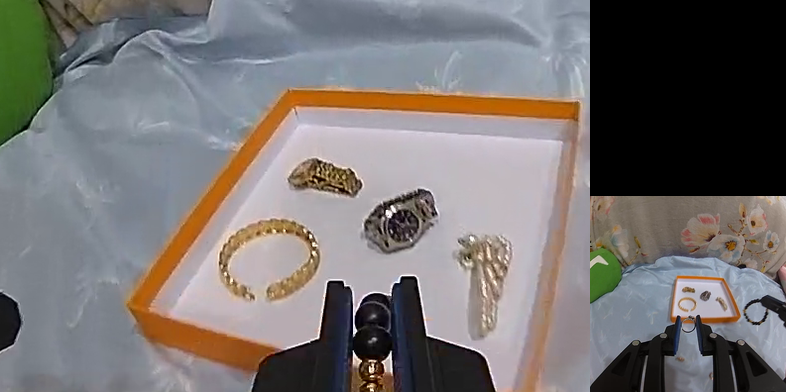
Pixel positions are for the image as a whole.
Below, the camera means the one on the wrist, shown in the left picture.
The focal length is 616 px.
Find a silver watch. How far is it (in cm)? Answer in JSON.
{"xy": [400, 221], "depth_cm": 33.7}
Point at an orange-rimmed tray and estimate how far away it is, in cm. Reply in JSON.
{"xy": [554, 249], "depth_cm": 31.8}
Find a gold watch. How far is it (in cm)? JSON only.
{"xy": [326, 176], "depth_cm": 38.4}
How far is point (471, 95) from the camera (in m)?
0.39
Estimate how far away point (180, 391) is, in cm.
28.2
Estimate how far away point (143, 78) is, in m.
0.52
